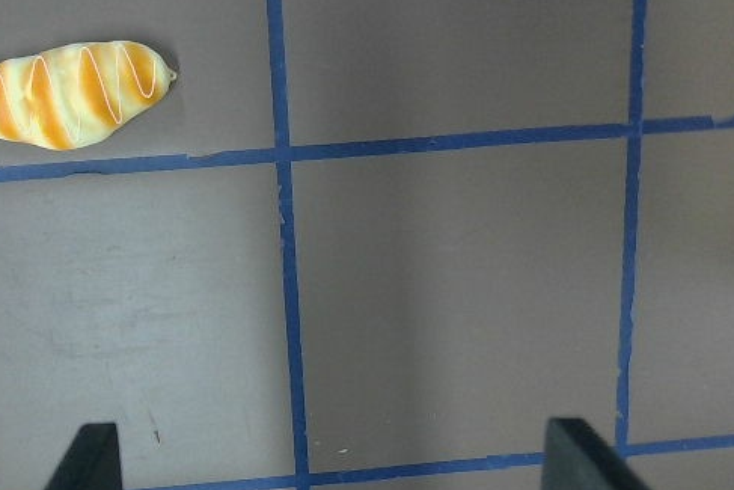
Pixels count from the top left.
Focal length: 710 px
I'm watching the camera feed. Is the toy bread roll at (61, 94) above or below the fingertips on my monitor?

The toy bread roll at (61, 94) appears above the fingertips in the picture.

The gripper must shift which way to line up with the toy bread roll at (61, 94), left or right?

For the toy bread roll at (61, 94), it's left.

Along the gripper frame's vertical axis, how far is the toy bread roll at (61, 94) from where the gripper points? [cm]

Shift 8.4 centimeters up.

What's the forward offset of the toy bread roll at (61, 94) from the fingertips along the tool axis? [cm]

Close to 28.2 centimeters.

